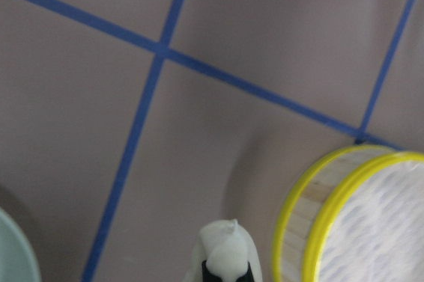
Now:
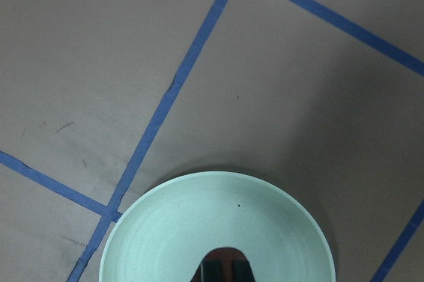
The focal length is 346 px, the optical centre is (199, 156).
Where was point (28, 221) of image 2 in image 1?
out of view
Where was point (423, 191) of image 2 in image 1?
[119, 144]
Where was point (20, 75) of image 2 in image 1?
out of view
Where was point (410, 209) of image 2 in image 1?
[111, 164]
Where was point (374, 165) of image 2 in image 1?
[60, 127]
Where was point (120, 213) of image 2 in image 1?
out of view
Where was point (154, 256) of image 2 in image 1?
out of view
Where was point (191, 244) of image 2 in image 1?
out of view
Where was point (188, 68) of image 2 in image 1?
out of view
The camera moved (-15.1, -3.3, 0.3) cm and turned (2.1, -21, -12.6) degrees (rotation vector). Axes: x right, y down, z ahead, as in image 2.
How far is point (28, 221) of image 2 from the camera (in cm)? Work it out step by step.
Match in image 1: out of view, so can't triangulate
Estimated depth: about 31.9 cm
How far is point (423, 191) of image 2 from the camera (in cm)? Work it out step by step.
Match in image 1: (119, 144)
Lens distortion: small
With the camera's turn undone = (119, 144) rotated by (-2.1, 21, 12.6) degrees = (250, 154)
Parallax in x = 250 - 423 = -173 px
Pixels from centre = 250 - 199 = 51 px
Depth = (focal length * move right - pixels from centre * move ahead) / parallax = (346 * (-15.1) - 51 * 0.3) / (-173) = (-5224.6 - 15.3) / (-173) = -5239.9 / (-173) = 30.3 cm
